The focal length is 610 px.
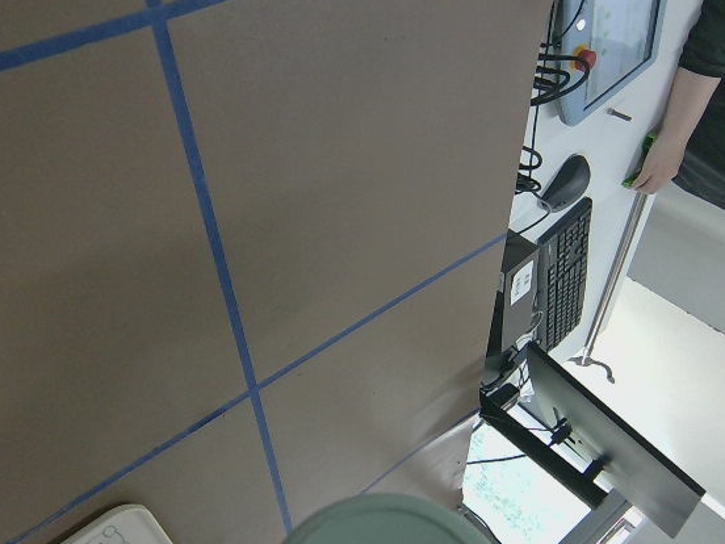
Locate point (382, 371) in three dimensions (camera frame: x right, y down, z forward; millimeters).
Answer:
(27, 131, 805)

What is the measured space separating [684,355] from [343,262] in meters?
2.117

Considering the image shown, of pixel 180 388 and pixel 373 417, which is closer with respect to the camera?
pixel 180 388

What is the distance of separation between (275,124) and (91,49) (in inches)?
5.93

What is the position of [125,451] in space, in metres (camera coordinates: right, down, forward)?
(-0.222, 0.168, 0.564)

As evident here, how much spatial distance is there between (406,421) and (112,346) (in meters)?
0.555

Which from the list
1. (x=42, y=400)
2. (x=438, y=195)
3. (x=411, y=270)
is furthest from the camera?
(x=411, y=270)

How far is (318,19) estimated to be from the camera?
44.9 centimetres

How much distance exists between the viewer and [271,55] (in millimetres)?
439

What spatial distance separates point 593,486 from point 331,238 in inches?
31.53

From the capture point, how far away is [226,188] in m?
0.476

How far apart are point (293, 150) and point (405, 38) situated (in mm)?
134

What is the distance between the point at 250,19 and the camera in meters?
0.414

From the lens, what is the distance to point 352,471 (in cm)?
91.2

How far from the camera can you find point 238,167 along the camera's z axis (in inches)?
18.62

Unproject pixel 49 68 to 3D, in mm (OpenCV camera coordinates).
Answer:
(-182, -118, 347)

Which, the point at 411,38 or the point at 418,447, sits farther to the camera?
the point at 418,447

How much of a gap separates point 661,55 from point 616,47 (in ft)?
0.679

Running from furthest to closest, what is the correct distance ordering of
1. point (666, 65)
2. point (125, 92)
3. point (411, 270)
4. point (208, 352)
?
1. point (666, 65)
2. point (411, 270)
3. point (208, 352)
4. point (125, 92)

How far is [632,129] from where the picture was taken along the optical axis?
1133mm

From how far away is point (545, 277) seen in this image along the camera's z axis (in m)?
1.208

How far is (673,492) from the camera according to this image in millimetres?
936

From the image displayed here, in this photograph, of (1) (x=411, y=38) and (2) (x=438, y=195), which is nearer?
(1) (x=411, y=38)
